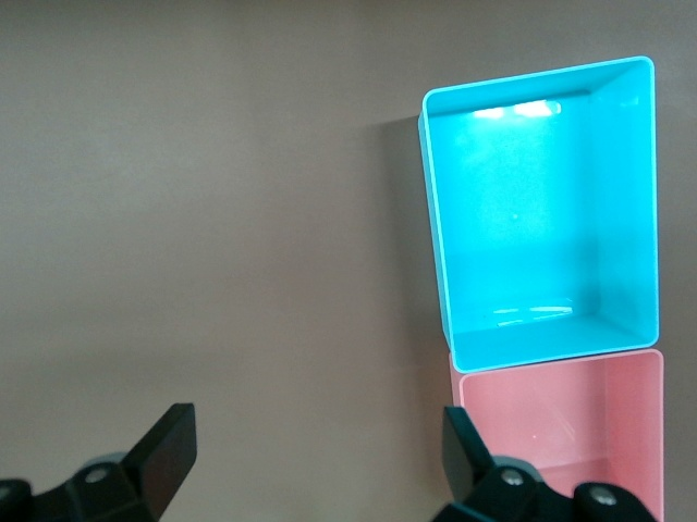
Q1. Give the range difference of the surface at (401, 358) relative to the surface at (427, 179). Tell me briefly.
A1. About 8.4 cm further away.

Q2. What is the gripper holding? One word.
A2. Nothing

Q3. How far is the blue bin @ (648, 195) from where the picture was taken? Tell me briefly.
A3. Close to 44.9 cm.

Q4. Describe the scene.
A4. A bright blue bin and a pink bin sit next to each other on a plain grey-brown surface, and both look empty. Two black gripper fingers reach in from the bottom edge, one of them partly covering the pink bin. The left side of the surface is otherwise bare.

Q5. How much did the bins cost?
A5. Can't tell from the photo.

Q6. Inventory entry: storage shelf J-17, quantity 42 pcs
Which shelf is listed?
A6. J-17

